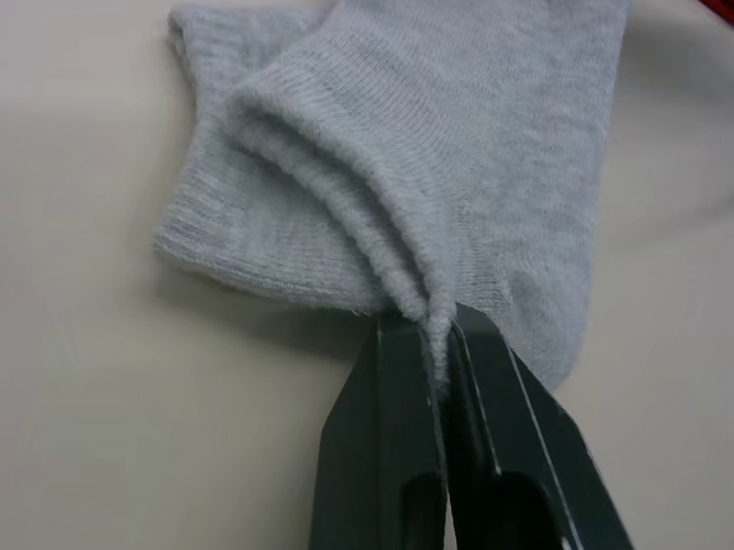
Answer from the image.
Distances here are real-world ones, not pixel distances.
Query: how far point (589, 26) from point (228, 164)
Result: Around 12.0 cm.
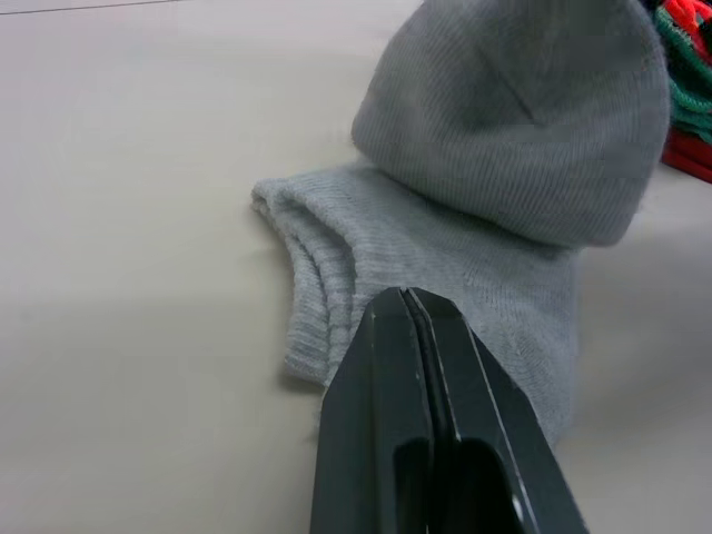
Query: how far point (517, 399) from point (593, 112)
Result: Around 9.1 cm.
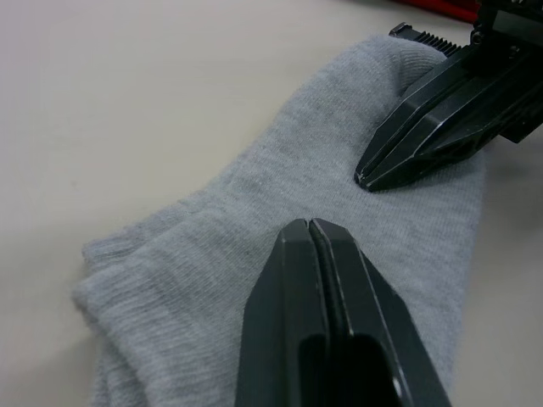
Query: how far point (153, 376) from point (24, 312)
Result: Around 5.0 cm.
